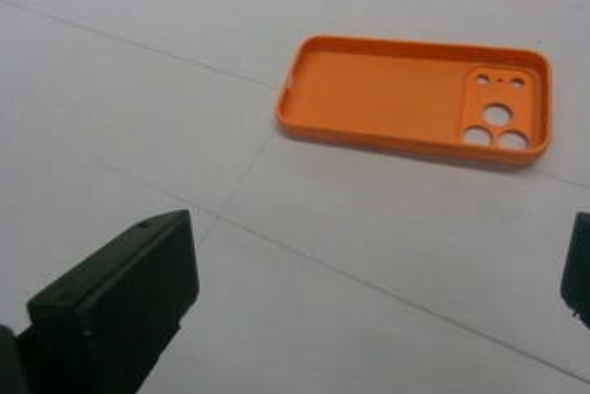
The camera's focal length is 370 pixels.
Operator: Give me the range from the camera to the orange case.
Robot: 0.230 m
